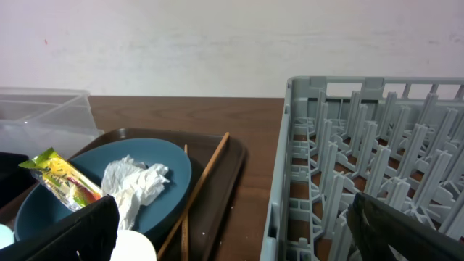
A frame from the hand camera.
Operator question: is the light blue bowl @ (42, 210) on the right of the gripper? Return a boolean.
False
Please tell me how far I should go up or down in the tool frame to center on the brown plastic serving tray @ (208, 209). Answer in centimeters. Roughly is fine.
Down by 15cm
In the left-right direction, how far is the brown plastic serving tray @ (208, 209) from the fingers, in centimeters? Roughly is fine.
Left by 3cm
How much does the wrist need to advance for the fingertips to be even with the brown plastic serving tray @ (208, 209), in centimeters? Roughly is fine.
Approximately 17cm
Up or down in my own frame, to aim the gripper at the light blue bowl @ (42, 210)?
Down
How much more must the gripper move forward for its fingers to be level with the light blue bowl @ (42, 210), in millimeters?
Approximately 144mm
